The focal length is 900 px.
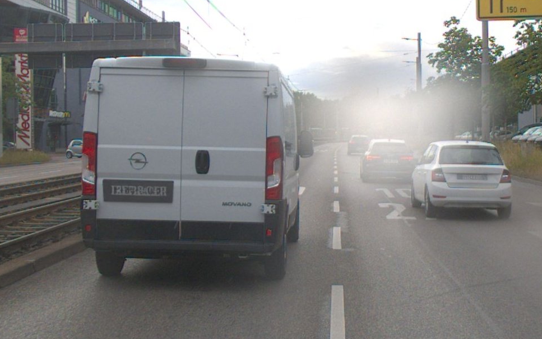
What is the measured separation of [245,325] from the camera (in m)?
7.83

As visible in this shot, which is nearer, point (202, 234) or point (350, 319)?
point (350, 319)

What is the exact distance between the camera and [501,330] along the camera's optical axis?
23.3ft

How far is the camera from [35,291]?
344 inches

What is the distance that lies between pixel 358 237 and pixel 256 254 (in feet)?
17.1

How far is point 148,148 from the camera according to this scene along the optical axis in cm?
831

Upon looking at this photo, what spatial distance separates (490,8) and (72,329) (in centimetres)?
2432

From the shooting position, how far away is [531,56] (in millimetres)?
34294

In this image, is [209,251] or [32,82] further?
[32,82]

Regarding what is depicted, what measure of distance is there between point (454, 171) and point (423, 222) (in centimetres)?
108

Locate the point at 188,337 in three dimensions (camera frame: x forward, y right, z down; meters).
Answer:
(6.85, -0.61, 1.19)

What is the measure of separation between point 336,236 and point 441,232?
1934 mm

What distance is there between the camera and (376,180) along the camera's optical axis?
29.3m

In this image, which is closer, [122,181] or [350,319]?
[350,319]

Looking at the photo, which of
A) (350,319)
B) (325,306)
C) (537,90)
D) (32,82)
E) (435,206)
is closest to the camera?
(350,319)

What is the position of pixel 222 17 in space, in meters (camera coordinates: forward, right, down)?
(8.21, -0.44, -1.32)

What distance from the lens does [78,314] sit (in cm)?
774

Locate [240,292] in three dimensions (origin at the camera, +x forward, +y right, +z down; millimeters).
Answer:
(8692, -288, 1119)

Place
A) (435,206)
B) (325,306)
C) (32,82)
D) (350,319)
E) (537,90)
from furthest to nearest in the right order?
(32,82)
(537,90)
(435,206)
(325,306)
(350,319)

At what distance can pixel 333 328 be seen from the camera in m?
7.23

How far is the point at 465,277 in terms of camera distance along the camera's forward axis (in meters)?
9.69

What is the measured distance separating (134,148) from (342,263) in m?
3.46

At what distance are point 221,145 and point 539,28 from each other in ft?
92.9
